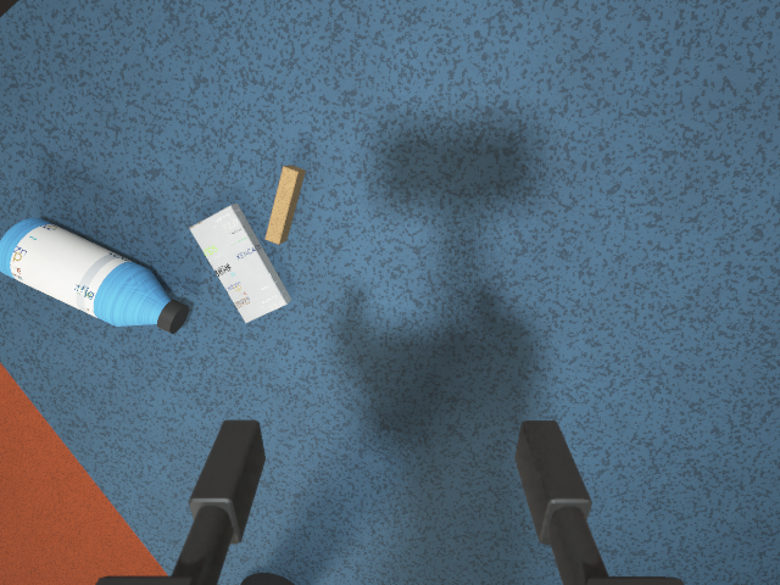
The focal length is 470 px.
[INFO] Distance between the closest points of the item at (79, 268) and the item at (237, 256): 4 centimeters
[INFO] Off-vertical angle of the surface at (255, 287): 90°
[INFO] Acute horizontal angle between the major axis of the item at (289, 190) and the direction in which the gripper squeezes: 71°
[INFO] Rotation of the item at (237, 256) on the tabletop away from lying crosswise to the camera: 63°
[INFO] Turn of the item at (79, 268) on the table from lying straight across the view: 24°
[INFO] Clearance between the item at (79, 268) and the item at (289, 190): 10 centimeters
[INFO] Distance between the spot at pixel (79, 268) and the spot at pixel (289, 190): 20 centimeters
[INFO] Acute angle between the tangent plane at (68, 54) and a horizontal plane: 0°
